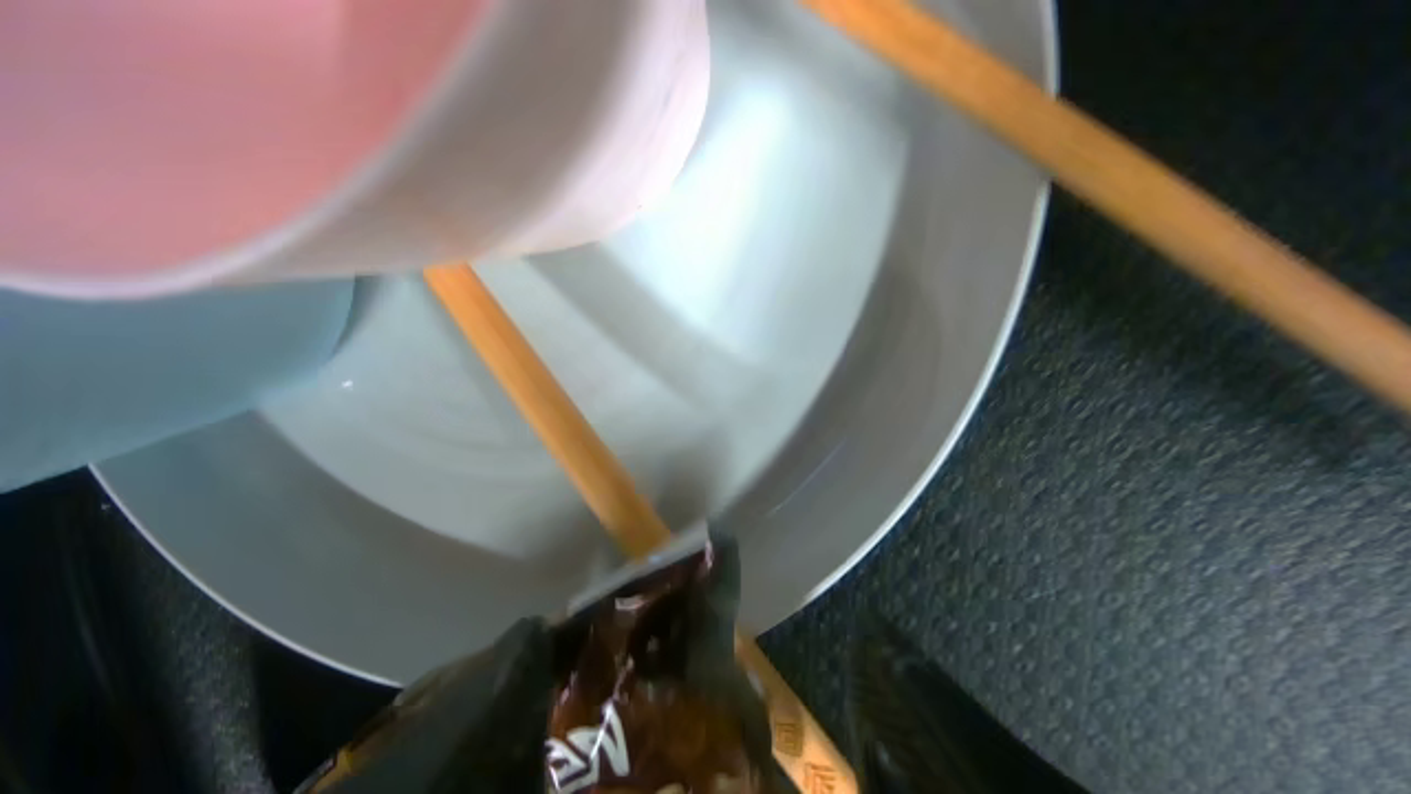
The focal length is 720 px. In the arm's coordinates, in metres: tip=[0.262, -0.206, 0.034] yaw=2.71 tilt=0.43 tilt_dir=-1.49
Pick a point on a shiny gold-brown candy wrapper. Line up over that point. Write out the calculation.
Shiny gold-brown candy wrapper: pixel (640, 695)
Spot straight below the gripper: (706, 639)
Offset right in the image ≈ -0.008 m
Offset up in the image ≈ -0.007 m
Image right, in the arm's axes = (cos(yaw), sin(yaw)) = (cos(2.71), sin(2.71)) = (-0.908, 0.418)
Image up, in the arm's axes = (-sin(yaw), cos(yaw)) = (-0.418, -0.908)
Move = offset right · image right + offset up · image up = -0.008 · (-0.908, 0.418) + (-0.007) · (-0.418, -0.908) = (0.010, 0.003) m
New position = tip + move = (0.262, -0.206) + (0.010, 0.003) = (0.272, -0.203) m
Distance to move = √(0.010² + 0.003²) = 0.010 m
Lined up before the move (within 0.02 m)? 0.010 < 0.02, so yes
